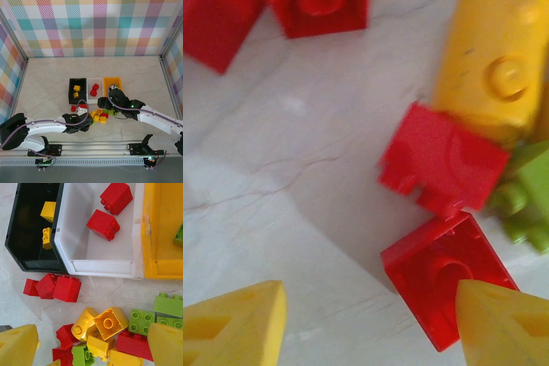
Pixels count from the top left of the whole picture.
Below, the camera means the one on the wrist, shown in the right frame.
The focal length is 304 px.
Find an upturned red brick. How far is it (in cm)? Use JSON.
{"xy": [440, 273], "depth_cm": 9.3}
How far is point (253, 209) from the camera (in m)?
0.113
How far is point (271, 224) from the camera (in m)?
0.113
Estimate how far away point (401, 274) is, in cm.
9.5
